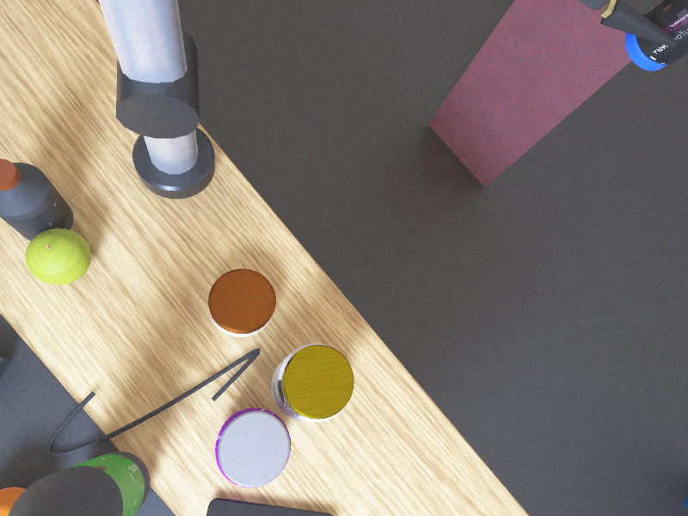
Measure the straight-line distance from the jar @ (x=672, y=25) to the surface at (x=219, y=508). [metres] My estimate is 0.712 metres.
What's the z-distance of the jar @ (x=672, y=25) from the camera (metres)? Depth: 0.480 metres.
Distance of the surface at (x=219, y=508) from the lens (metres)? Estimated at 0.548 metres.
